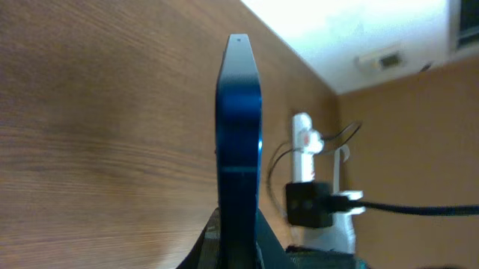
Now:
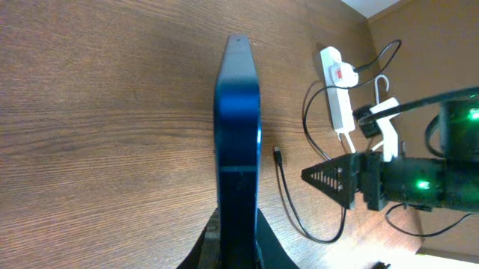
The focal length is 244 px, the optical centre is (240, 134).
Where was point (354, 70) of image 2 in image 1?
[320, 138]
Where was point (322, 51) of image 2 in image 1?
[295, 117]
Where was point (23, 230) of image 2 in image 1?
out of view
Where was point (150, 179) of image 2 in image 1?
[110, 213]
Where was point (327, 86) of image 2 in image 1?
[294, 149]
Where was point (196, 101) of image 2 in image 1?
[173, 142]
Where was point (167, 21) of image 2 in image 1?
[164, 65]
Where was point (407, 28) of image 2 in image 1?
[368, 110]
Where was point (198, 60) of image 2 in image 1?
[184, 104]
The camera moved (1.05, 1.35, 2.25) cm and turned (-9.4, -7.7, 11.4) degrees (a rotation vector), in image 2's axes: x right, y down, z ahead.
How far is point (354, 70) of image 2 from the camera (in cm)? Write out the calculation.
In image 1: (320, 138)
Lens distortion: small
Corrected for the turn = (320, 138) rotated by (9.4, 7.7, -11.4) degrees = (355, 76)
Disparity in y = 76 − 70 = 6 px, too small to triangulate
Depth by eye ≈ 54.6 cm
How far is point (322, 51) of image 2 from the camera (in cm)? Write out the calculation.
In image 1: (295, 117)
Lens distortion: small
Corrected for the turn = (295, 117) rotated by (9.4, 7.7, -11.4) degrees = (324, 60)
Disparity in y = 60 − 51 = 9 px, too small to triangulate
Depth by eye ≈ 58.2 cm
